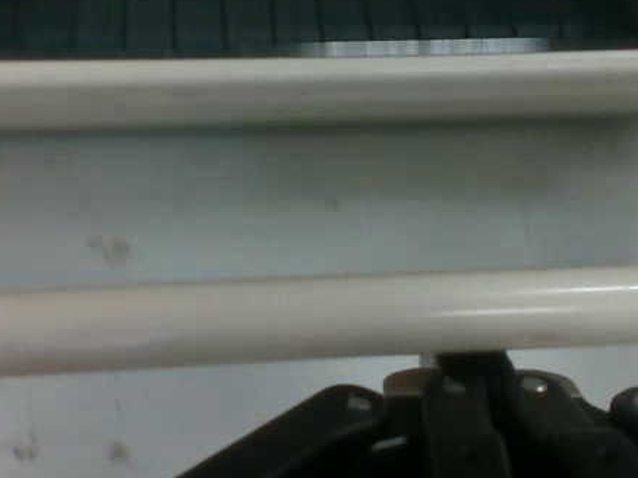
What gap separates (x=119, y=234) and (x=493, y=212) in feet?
0.579

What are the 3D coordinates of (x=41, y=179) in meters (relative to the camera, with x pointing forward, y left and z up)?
(0.420, 0.132, 0.029)

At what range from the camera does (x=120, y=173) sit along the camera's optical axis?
425mm

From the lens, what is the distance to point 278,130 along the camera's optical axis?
1.463ft

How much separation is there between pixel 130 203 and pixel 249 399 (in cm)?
11.4

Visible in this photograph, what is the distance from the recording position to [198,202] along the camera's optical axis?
1.371ft

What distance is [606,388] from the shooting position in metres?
0.371

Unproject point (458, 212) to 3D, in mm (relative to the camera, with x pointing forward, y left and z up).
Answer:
(424, -67, 13)

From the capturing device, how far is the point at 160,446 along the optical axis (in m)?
0.351

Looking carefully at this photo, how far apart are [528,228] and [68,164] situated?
223mm

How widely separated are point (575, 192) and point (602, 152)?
3.1 cm

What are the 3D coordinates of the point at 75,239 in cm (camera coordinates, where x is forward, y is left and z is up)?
(40.2, 11.0, 0.0)

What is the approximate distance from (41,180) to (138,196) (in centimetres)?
4.7

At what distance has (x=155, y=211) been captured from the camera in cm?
41.3

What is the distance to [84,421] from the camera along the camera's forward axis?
35.4cm

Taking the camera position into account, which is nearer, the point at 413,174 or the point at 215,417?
the point at 215,417

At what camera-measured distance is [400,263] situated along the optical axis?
0.403m

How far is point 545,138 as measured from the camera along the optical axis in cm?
45.4
